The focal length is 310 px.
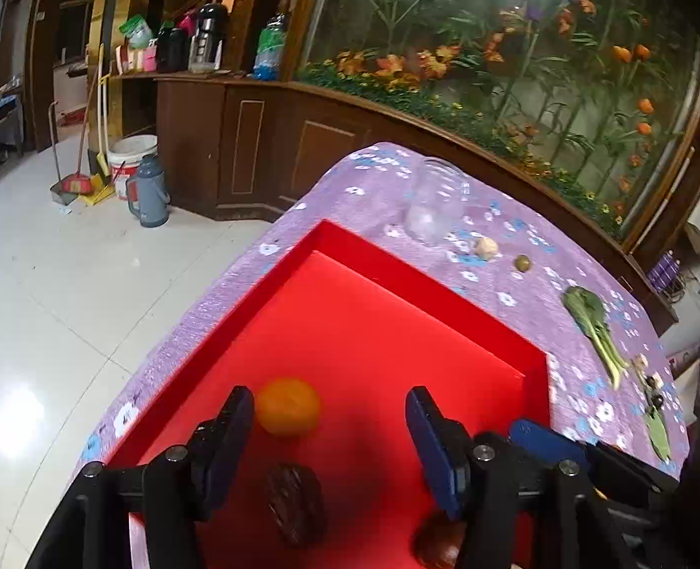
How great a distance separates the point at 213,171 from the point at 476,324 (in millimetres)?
1382

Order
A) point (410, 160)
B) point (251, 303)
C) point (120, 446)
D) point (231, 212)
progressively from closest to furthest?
1. point (120, 446)
2. point (251, 303)
3. point (410, 160)
4. point (231, 212)

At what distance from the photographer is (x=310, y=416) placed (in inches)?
5.60

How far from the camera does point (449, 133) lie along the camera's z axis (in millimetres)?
1097

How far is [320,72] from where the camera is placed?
42.96 inches

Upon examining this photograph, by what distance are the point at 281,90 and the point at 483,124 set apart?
860 millimetres

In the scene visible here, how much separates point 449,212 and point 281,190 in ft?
4.142

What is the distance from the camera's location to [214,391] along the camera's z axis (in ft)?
0.496

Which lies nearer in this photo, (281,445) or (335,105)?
(281,445)

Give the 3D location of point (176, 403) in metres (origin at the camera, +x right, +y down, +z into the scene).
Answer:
(-0.089, 0.060, 0.132)

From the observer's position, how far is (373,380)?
0.194 metres

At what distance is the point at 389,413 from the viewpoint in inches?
7.12

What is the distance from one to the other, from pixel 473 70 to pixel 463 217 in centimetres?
95.5

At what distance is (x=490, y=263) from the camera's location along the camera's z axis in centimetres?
37.6

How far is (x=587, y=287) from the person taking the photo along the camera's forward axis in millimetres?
471

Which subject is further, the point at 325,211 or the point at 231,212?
the point at 231,212

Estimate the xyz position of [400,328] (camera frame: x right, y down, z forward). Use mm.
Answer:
(39, 34, 234)

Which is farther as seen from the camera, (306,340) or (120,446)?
(306,340)

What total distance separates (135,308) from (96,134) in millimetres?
1233

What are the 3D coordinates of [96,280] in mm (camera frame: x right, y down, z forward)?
(-1097, -48, 1003)

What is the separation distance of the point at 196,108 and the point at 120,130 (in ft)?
2.322

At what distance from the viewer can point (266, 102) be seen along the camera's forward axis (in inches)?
44.48

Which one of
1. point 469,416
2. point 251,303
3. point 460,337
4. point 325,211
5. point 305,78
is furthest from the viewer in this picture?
point 305,78
